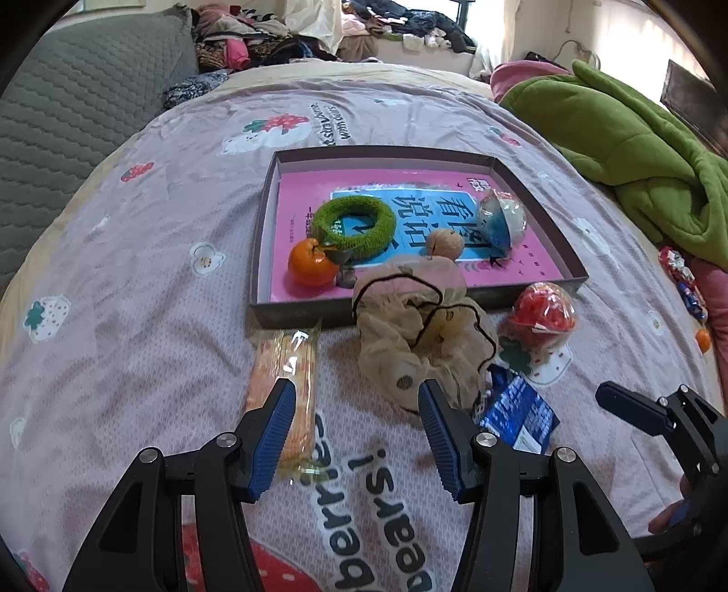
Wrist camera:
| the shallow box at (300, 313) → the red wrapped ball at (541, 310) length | 16.1 centimetres |
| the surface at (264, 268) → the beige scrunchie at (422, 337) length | 13.3 centimetres |
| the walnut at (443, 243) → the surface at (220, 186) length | 26.5 centimetres |
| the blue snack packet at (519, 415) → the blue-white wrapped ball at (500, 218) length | 17.0 centimetres |
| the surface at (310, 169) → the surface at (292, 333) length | 23.1 centimetres |
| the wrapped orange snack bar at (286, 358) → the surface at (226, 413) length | 5.5 centimetres |
